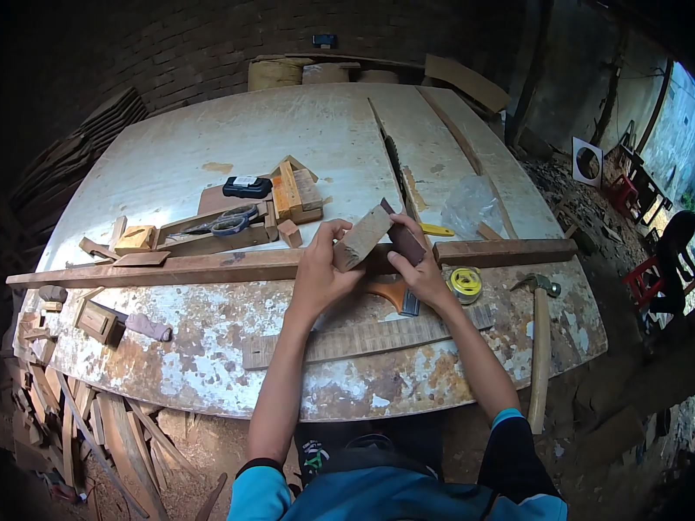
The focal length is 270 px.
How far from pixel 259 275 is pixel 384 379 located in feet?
0.857

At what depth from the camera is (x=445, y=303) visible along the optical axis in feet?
1.126

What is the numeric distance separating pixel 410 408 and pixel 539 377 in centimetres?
23.6

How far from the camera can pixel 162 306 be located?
42.6 cm

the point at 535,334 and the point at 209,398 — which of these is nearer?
the point at 209,398

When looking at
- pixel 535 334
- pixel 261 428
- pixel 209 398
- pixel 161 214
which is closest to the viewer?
pixel 261 428

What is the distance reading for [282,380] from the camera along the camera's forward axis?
12.10 inches

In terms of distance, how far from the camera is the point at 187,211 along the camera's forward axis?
0.567 meters

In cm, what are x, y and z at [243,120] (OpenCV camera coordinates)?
(-36.8, -51.5, 82.5)

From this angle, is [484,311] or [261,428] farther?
[484,311]

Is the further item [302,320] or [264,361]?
[264,361]

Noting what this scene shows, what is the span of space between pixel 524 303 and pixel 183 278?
0.657 m

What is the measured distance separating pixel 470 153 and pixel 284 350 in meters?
0.734

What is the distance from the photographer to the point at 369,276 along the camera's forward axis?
0.438 metres

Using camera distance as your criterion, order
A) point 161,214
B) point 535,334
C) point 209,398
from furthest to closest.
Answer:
point 161,214, point 535,334, point 209,398

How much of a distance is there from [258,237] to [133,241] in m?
0.311

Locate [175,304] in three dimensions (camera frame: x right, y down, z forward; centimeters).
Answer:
(-32.7, 8.2, 42.8)

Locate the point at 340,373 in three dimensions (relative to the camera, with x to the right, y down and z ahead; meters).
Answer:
(-0.009, 0.168, 0.372)

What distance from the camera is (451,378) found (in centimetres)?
36.5

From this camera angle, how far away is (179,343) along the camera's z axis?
0.386 m

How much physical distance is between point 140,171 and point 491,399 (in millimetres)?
1120

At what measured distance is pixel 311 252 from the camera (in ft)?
1.070

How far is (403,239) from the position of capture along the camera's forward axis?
367mm
